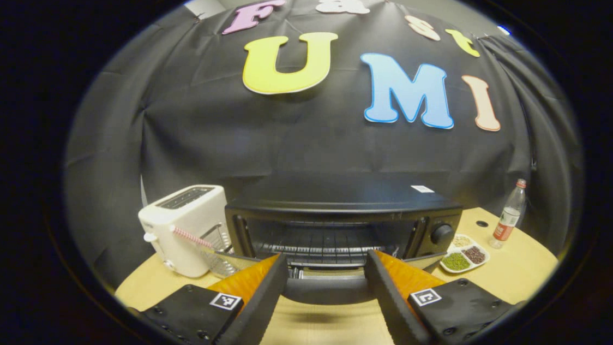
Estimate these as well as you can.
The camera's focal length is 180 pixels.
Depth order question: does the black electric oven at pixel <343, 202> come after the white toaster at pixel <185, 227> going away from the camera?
no

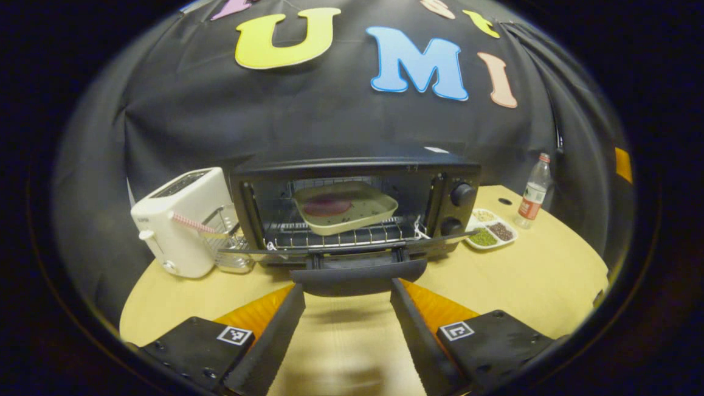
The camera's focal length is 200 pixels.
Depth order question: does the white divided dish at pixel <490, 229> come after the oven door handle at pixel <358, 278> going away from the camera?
yes

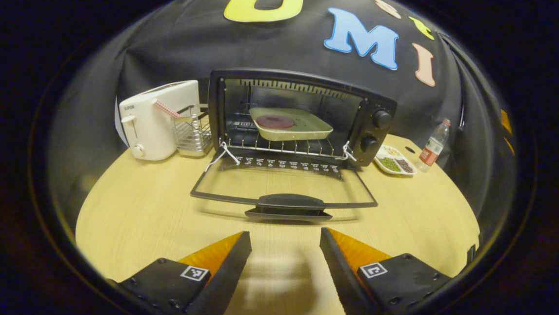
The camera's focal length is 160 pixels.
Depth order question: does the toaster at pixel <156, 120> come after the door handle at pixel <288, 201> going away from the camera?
yes

